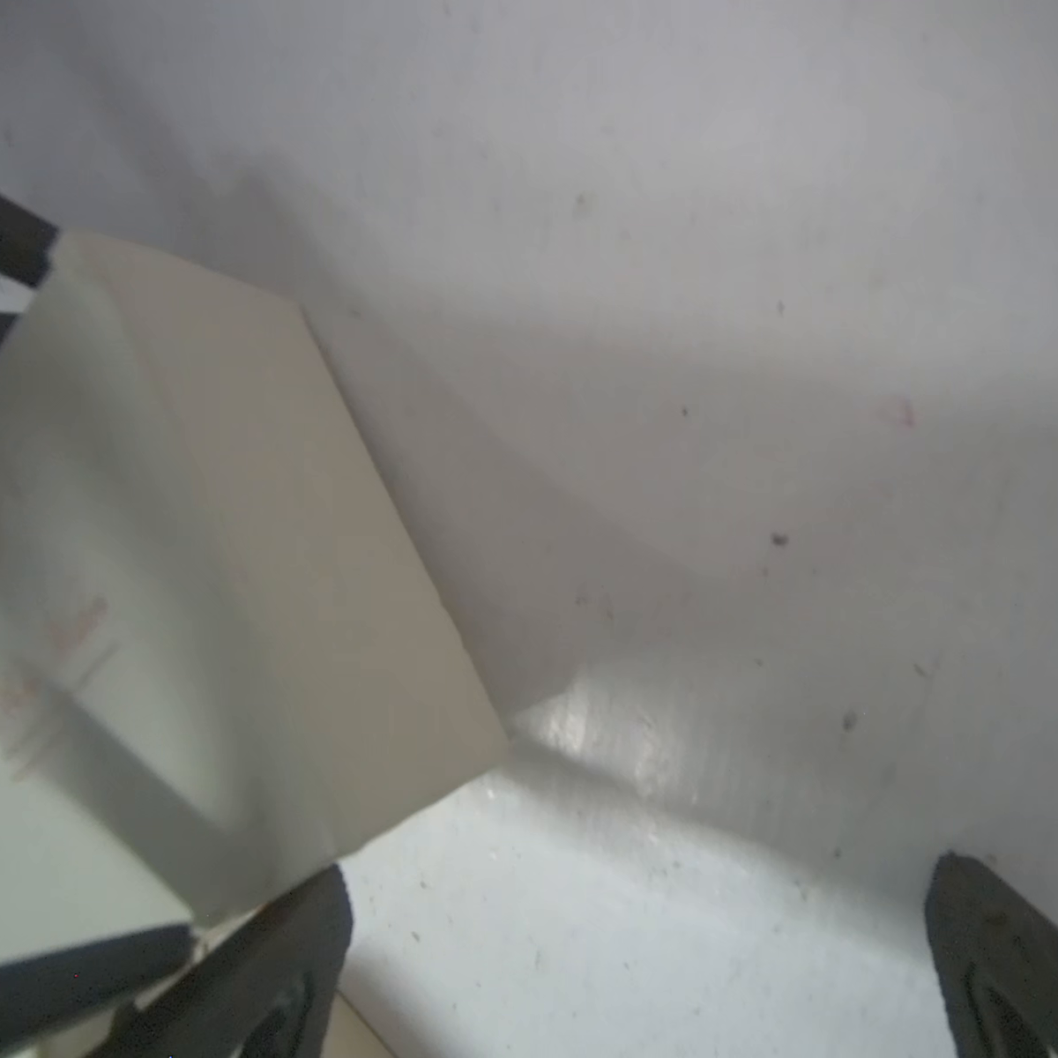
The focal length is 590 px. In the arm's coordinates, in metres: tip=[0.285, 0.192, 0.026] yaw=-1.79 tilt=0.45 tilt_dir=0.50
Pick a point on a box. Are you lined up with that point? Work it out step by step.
Box: pixel (189, 566)
Going straight down, the gripper lands at: (627, 828)
Error right in the picture ≈ -0.055 m
Error up in the picture ≈ 0.049 m
Picture right, in the arm's axes = (cos(yaw), sin(yaw)) = (cos(-1.79), sin(-1.79)) = (-0.217, -0.976)
Picture up, in the arm's axes = (-sin(yaw), cos(yaw)) = (0.976, -0.217)
Move = error right * picture right + error up * picture up = -0.055 * (-0.217, -0.976) + 0.049 * (0.976, -0.217) = (0.060, 0.043) m
Target = tip + move = (0.285, 0.192) + (0.060, 0.043) = (0.345, 0.235) m
Length of the move = sqrt(0.060^2 + 0.043^2) = 0.074 m
Lined up (within 0.02 m)? 0.074 >= 0.02, so no
